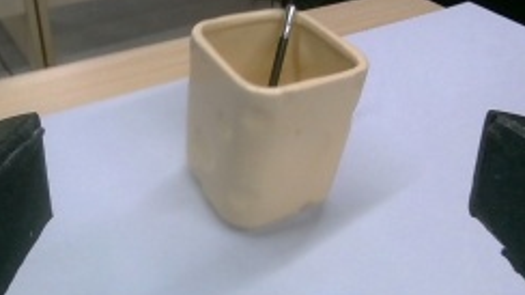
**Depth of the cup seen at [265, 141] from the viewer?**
About 24.2 cm from the camera.

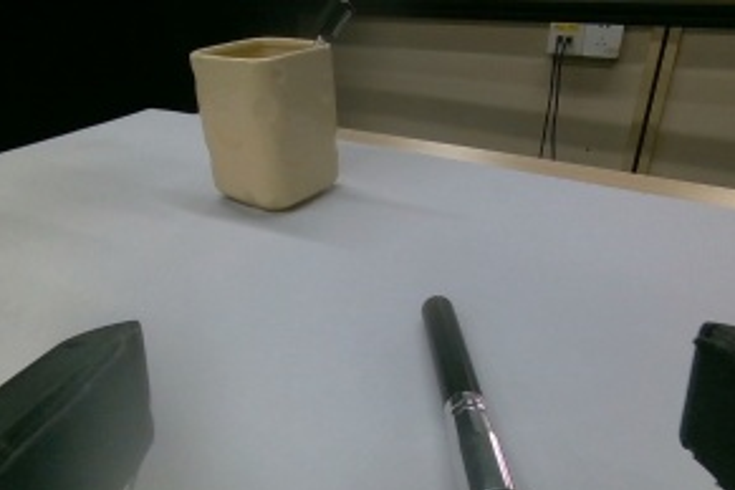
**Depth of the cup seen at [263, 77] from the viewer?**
About 35.4 cm from the camera.

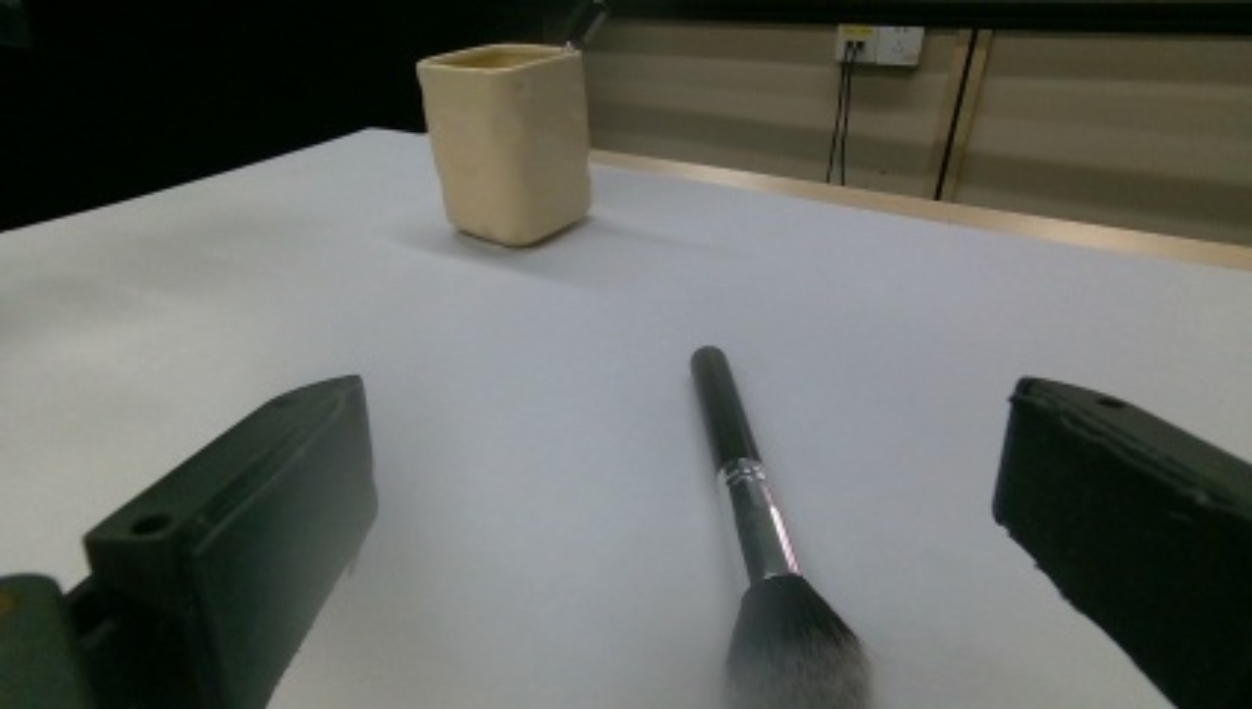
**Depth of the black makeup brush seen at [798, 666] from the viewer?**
About 14.8 cm from the camera.

